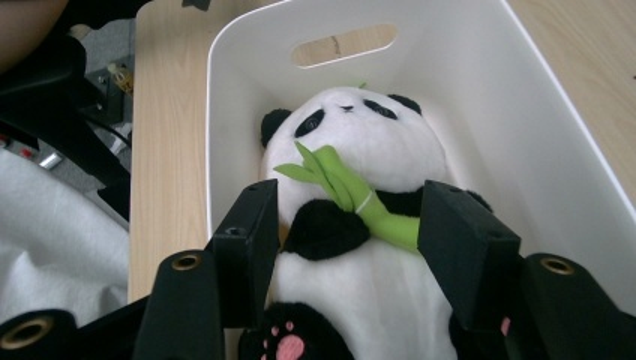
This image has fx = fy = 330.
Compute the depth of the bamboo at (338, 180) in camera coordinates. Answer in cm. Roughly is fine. Roughly 17 centimetres from the viewpoint.
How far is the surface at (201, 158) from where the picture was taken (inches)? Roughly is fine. Depth: 14 inches.
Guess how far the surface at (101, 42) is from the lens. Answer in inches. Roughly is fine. About 59 inches.
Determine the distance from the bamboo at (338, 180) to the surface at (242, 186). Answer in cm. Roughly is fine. The distance is about 8 centimetres.
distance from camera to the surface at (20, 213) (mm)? It's roughly 376 millimetres from the lens.
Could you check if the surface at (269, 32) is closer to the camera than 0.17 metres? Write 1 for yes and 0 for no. 0
